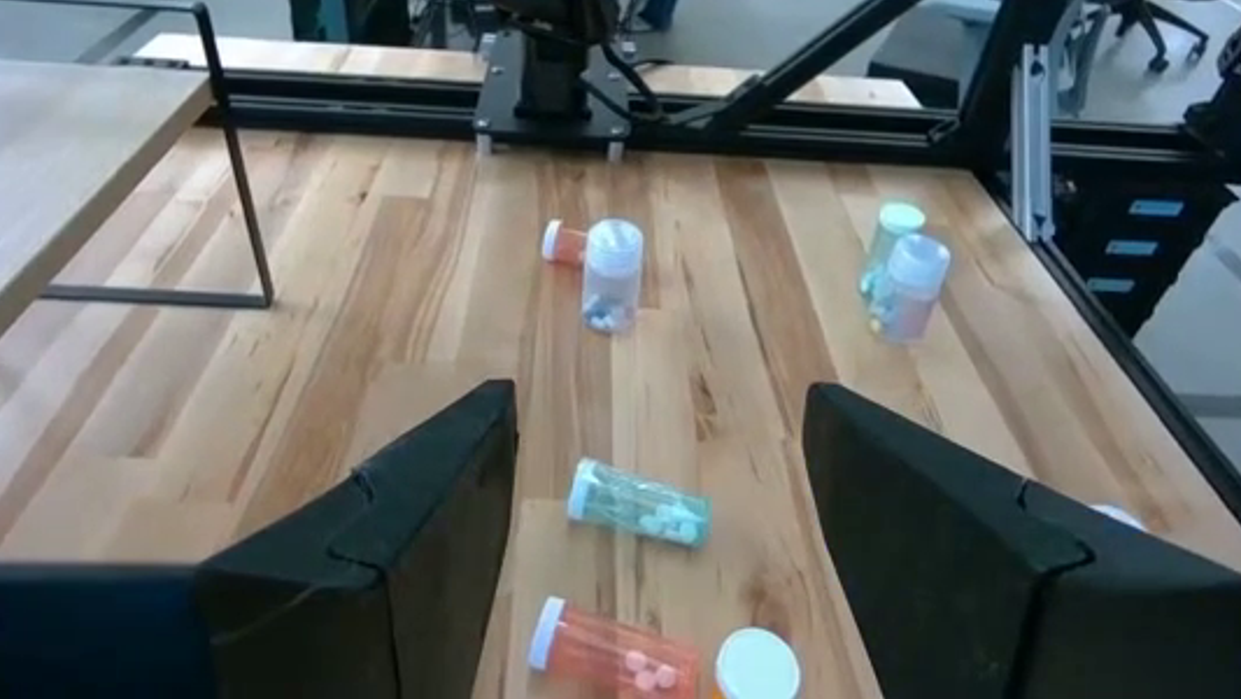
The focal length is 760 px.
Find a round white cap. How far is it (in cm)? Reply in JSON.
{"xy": [748, 662], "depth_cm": 30.1}
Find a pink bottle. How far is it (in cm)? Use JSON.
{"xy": [604, 653], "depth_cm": 30.2}
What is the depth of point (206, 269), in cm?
46.5
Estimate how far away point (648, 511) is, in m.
0.339
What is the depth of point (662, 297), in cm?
47.6
